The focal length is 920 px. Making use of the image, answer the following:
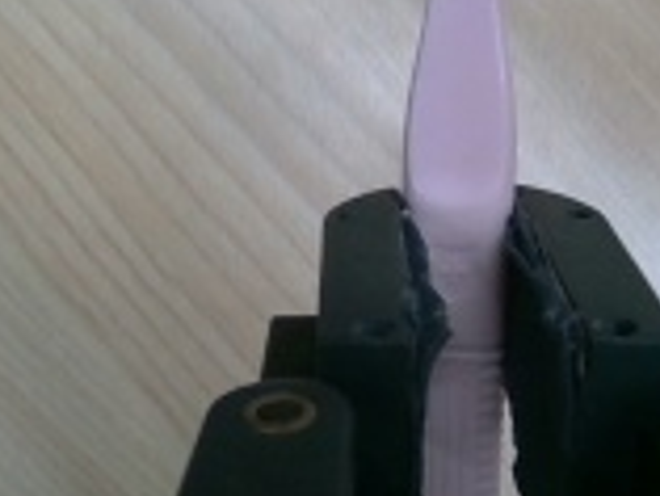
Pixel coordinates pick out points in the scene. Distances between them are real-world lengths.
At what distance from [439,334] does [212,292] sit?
0.12 m

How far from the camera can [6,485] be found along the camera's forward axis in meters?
0.20

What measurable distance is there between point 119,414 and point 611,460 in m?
0.15

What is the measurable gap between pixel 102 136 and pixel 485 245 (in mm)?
140

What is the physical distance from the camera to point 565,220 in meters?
0.09

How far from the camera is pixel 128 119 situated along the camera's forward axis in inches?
8.51

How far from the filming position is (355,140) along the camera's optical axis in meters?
0.21

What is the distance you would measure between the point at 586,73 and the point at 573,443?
0.498 feet

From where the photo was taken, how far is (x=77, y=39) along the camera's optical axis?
22.0cm

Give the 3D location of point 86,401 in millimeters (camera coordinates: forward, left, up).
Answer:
(206, 54, -34)

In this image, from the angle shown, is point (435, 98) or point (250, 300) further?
point (250, 300)

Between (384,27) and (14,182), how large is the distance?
3.69 inches

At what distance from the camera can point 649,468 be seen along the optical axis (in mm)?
75

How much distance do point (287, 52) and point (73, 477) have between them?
0.11 m

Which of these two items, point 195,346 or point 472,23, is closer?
point 472,23

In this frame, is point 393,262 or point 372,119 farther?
point 372,119

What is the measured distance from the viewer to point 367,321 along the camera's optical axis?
0.08 m

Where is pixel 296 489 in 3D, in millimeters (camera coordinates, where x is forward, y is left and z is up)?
(64, 2, -17)

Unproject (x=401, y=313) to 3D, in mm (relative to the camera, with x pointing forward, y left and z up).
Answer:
(79, -6, -6)

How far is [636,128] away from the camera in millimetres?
208

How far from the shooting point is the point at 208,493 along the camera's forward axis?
6.3cm
